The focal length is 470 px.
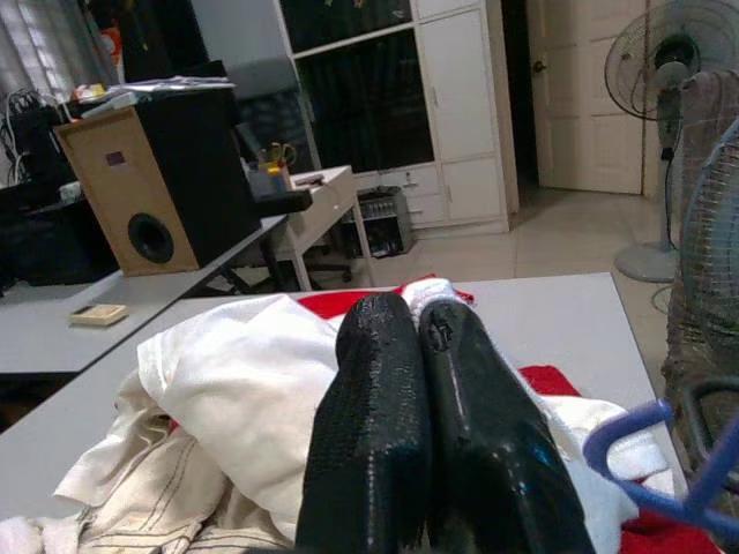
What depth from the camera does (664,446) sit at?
0.352 metres

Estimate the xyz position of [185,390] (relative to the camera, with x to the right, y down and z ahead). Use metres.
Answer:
(-0.090, 0.051, 0.223)

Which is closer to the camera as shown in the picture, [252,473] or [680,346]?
[252,473]

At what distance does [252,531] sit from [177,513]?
0.049 metres

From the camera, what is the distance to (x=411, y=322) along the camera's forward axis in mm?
82

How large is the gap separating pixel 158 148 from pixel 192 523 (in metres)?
0.817

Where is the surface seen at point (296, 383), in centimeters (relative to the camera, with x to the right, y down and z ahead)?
(-3.7, 4.8, 22.6)

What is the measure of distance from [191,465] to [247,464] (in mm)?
71

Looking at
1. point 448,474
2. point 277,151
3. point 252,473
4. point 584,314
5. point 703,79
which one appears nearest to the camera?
point 448,474

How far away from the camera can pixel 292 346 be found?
0.779ft

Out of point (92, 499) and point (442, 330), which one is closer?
point (442, 330)

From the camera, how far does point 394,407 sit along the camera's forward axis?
6.2cm

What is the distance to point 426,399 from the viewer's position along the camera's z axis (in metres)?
0.066

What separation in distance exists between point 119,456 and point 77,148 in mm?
853

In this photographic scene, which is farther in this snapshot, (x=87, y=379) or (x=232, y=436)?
(x=87, y=379)

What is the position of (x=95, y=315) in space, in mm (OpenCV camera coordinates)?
(-493, 57, 829)

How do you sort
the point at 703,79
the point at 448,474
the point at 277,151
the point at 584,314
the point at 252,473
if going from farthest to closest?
the point at 277,151, the point at 703,79, the point at 584,314, the point at 252,473, the point at 448,474

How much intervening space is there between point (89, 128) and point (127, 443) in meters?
0.818

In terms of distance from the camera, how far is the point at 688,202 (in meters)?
0.695

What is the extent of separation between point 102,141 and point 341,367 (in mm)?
1016

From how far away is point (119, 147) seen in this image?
0.891m

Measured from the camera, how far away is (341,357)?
0.268 feet

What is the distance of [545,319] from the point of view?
0.539m
